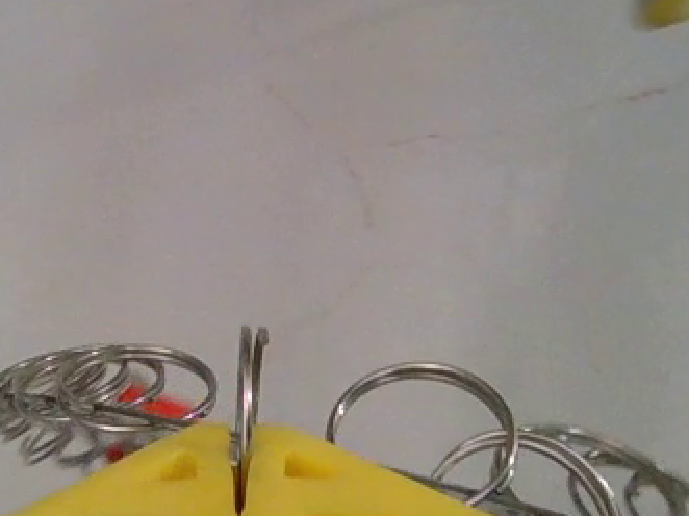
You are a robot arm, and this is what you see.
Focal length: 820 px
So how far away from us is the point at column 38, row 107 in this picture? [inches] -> roughly 14.8 in
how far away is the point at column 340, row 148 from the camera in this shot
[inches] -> roughly 13.0 in
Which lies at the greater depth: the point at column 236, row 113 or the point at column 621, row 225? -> the point at column 236, row 113
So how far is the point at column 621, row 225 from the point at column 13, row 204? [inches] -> roughly 9.8 in
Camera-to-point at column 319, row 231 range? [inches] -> roughly 12.4 in
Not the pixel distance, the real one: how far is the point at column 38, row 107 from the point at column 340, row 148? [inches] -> roughly 6.1 in
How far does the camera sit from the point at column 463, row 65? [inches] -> roughly 13.2 in
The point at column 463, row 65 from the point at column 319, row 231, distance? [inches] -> roughly 3.6 in
